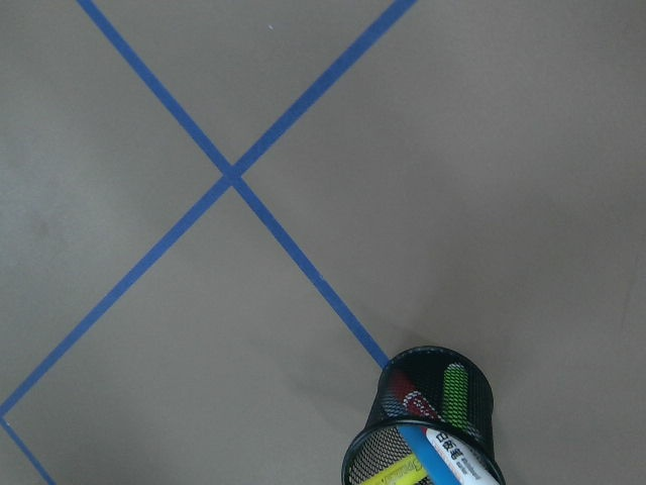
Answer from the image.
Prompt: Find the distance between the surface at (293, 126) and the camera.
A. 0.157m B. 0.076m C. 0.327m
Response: C

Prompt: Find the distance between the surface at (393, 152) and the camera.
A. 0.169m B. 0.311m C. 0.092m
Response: B

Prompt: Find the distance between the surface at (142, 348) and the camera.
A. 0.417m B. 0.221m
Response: A

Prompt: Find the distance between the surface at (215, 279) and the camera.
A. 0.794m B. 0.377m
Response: B

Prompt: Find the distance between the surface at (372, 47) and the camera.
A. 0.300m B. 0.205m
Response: A

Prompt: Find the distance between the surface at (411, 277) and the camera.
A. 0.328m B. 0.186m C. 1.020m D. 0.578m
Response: A

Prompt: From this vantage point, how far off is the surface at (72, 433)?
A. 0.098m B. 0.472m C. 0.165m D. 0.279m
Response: B

